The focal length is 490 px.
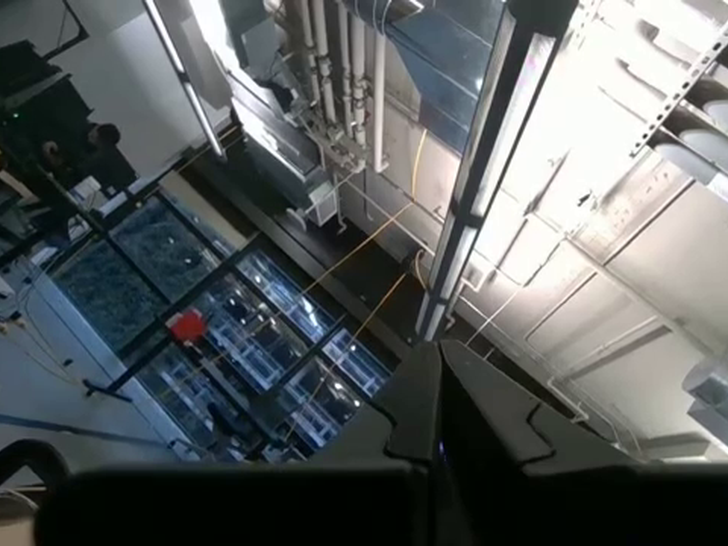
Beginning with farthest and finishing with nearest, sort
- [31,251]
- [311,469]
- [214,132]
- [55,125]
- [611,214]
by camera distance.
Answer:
[214,132], [31,251], [55,125], [611,214], [311,469]

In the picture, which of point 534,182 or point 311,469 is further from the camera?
point 534,182

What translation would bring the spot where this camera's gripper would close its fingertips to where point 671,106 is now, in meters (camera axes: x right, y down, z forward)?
(1.248, -0.705, 1.821)

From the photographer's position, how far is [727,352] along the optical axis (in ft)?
8.556

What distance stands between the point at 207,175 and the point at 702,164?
441.4cm

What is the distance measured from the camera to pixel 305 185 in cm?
465.5

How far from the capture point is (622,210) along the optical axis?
263.9 cm

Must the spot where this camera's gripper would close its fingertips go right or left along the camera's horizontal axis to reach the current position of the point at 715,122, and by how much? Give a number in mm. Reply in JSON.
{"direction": "right", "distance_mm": 1370}

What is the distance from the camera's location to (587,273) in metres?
3.078

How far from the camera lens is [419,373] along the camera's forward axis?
3.39 inches

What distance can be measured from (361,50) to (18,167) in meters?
2.505

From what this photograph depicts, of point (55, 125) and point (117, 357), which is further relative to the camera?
point (117, 357)

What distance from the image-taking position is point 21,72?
356.2 centimetres

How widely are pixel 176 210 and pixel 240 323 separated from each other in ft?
4.372

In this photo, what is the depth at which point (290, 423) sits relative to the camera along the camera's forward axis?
443.1cm

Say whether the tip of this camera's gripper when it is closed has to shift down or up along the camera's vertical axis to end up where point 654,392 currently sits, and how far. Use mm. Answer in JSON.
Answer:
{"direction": "down", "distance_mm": 823}

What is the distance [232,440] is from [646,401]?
11.098 feet

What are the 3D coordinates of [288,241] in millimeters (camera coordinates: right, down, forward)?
(-740, -310, 4996)

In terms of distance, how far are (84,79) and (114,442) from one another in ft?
9.090

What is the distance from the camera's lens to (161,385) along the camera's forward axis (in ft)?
14.616

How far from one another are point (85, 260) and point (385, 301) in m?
2.824

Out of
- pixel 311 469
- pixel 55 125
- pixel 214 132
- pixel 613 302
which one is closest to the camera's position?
pixel 311 469

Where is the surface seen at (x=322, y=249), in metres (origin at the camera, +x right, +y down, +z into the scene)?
(-0.410, -0.235, 5.012)

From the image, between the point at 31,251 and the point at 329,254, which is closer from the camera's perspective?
the point at 31,251

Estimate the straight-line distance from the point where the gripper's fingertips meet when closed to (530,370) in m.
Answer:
4.539

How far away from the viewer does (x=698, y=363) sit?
9.218 feet

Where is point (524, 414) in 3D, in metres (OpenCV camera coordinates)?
(0.023, 0.020, 0.069)
